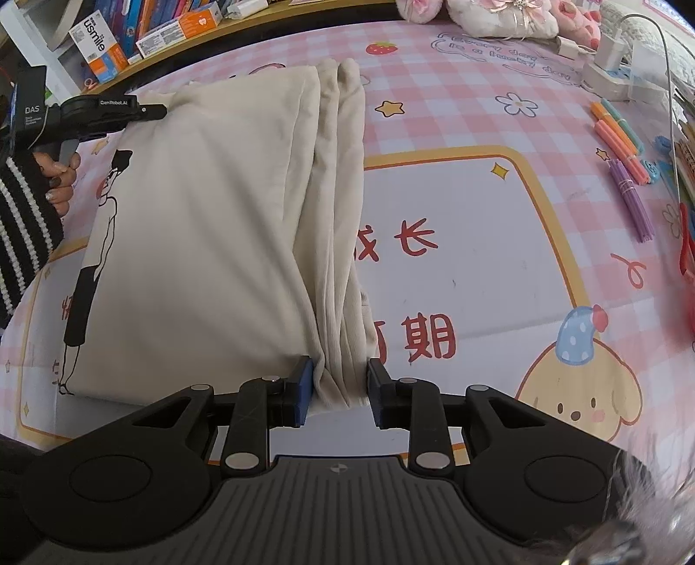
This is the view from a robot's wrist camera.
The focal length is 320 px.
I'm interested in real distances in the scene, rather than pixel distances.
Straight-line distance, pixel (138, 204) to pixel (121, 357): 120 millimeters.
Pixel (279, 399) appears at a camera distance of 89 millimeters.
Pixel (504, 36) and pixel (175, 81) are 474 millimeters apart.
